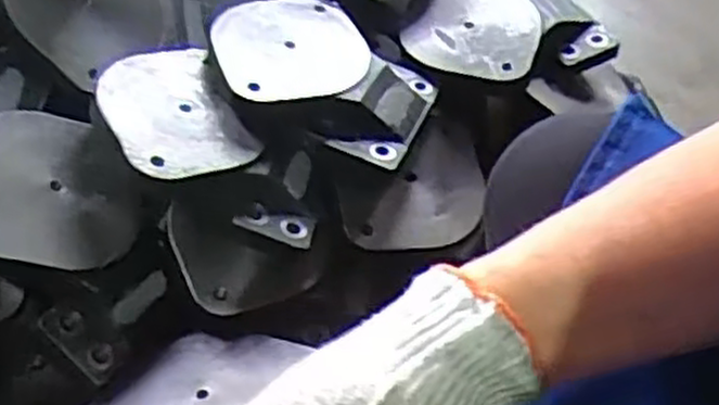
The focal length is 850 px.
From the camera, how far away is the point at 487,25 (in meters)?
0.817

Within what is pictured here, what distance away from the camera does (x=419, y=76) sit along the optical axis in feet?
2.615

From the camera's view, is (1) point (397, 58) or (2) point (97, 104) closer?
(2) point (97, 104)

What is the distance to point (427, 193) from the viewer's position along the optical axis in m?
0.730

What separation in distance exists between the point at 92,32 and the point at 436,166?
31.1 centimetres

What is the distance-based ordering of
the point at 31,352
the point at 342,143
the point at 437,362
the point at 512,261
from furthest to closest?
the point at 342,143 → the point at 31,352 → the point at 512,261 → the point at 437,362

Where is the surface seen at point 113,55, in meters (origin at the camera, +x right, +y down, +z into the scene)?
(-0.205, -0.122, 0.717)

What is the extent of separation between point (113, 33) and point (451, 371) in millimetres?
531

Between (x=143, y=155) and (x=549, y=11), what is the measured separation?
0.428 m

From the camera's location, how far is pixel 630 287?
0.328 m

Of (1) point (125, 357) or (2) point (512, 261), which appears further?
(1) point (125, 357)

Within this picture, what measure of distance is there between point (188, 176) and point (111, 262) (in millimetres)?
85

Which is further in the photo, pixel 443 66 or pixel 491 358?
pixel 443 66

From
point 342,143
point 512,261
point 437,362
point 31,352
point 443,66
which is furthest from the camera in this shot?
point 443,66

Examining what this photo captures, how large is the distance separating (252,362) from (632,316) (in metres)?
0.343

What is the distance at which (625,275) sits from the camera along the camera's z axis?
0.327 metres

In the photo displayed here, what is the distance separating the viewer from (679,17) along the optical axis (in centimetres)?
135.8

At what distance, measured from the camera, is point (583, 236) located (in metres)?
0.332

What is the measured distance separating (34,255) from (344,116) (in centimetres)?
27.0

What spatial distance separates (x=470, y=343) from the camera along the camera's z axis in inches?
12.03

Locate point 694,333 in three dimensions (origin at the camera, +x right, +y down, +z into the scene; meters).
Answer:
(0.132, 0.052, 0.335)

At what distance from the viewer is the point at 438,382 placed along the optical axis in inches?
11.74

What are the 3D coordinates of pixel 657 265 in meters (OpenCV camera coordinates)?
(0.115, 0.024, 0.327)
